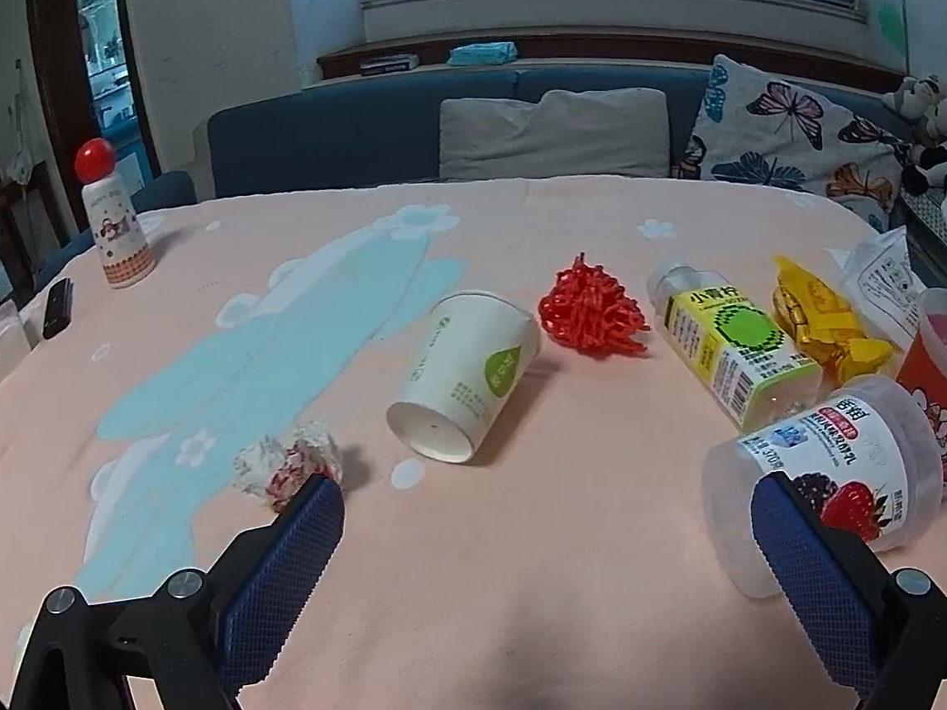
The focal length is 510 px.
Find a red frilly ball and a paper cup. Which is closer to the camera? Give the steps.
Red frilly ball: at (590, 311), depth ≈ 32.3 cm
Paper cup: at (466, 377), depth ≈ 26.1 cm
Compare the depths: 26.1 < 32.3
Closer: paper cup
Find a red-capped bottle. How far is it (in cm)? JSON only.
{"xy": [115, 220], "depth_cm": 43.8}
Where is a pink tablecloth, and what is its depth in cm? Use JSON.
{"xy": [545, 600], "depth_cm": 21.1}
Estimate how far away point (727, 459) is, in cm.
19.8
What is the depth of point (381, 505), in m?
0.255
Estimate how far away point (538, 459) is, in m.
0.280
